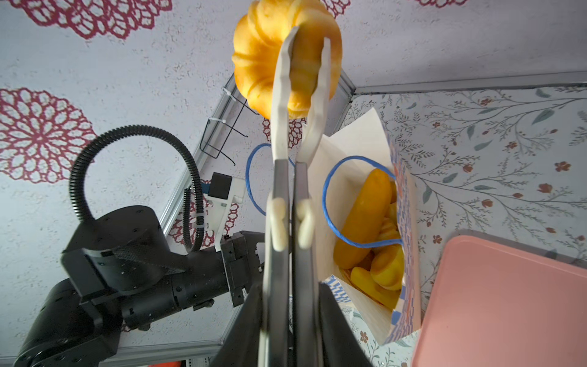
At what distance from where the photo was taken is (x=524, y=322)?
300 millimetres

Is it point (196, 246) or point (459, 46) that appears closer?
point (196, 246)

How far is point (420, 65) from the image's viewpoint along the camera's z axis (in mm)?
540

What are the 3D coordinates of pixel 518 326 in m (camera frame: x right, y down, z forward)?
(0.335, 0.205, 0.302)

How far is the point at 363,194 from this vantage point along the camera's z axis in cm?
42.7

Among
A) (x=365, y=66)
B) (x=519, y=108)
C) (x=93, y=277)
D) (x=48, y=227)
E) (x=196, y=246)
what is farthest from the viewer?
(x=365, y=66)

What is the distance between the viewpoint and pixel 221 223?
10.25 inches

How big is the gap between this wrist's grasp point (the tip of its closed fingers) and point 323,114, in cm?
8.7

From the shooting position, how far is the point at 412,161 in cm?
50.6

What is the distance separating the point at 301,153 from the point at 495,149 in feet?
1.616

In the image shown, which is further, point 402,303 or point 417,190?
point 417,190

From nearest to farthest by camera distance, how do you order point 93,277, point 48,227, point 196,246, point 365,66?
point 93,277 < point 196,246 < point 48,227 < point 365,66

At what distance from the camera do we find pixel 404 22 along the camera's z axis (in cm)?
46.3

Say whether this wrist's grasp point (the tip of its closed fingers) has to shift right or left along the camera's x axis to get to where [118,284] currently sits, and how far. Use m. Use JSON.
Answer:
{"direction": "left", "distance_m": 0.158}

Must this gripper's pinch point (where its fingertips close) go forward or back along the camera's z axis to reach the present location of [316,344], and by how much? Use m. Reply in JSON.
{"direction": "back", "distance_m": 0.035}

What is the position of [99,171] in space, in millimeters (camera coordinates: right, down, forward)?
(-432, -16, 460)

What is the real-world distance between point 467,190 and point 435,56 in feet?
1.025

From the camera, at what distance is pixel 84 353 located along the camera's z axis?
19.0 centimetres

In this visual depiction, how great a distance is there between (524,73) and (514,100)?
0.218ft

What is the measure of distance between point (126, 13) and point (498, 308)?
84.1 centimetres

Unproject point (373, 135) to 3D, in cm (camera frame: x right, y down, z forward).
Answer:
(12.4, -6.2, 31.3)

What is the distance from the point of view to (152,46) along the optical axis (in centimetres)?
45.6

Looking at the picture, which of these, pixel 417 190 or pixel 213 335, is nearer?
pixel 417 190

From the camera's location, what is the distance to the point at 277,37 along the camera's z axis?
0.137 m

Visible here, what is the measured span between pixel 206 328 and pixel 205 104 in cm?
71.0

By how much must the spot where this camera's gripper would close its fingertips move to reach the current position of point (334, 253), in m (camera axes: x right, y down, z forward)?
(0.087, 0.089, 0.315)

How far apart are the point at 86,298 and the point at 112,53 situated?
455mm
